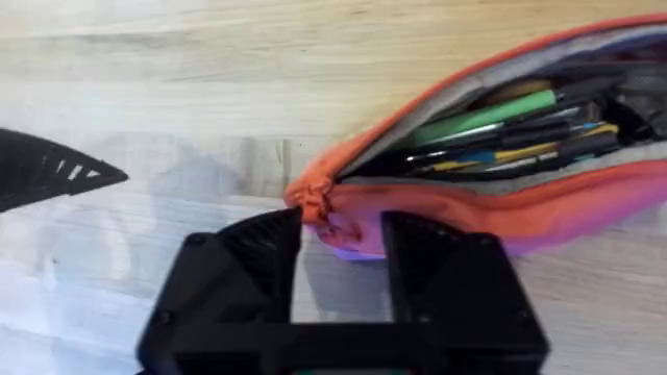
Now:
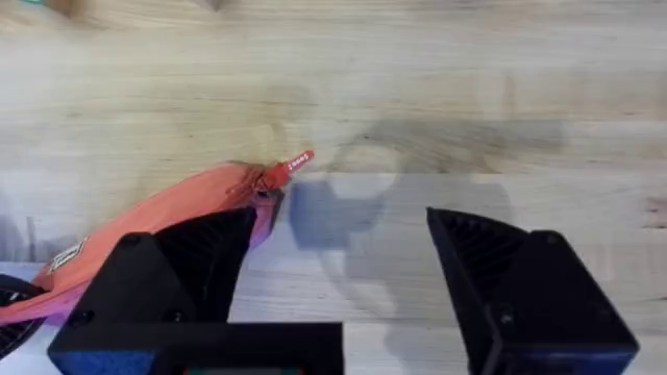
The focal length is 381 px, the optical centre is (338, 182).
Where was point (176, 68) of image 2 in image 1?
out of view
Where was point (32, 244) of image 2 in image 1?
[286, 175]
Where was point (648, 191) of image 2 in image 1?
out of view
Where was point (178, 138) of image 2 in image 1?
[510, 37]
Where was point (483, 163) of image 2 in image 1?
out of view
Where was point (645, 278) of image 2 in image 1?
out of view
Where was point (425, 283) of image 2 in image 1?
out of view
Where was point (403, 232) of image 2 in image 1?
out of view
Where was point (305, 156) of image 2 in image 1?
out of view
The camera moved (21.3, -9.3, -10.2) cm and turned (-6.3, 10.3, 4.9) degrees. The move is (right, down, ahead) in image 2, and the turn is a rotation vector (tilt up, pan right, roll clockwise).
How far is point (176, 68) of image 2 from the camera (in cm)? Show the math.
In image 1: out of view, so can't triangulate
Depth ~ 36.5 cm
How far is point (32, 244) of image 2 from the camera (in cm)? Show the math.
In image 1: (286, 175)
Lens distortion: small
With the camera's turn undone = (286, 175) rotated by (6.3, -10.3, -4.9) degrees = (211, 139)
Parallax in x = 211 - 32 = 179 px
Pixels from centre = 211 - 338 = -127 px
Depth = (focal length * move right - pixels from centre * move ahead) / parallax = (381 * 21.3 - (-127) * (-10.2)) / 179 = (8115.3 - 1295.4) / 179 = 6819.9 / 179 = 38.1 cm
